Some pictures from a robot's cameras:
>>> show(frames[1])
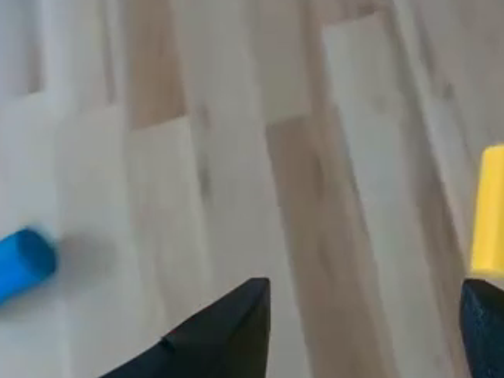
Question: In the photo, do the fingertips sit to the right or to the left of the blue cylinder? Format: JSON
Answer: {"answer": "right"}

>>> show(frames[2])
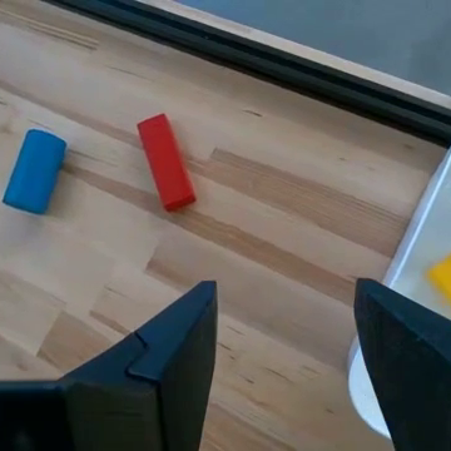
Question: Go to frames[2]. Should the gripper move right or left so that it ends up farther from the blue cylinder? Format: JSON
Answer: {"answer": "right"}

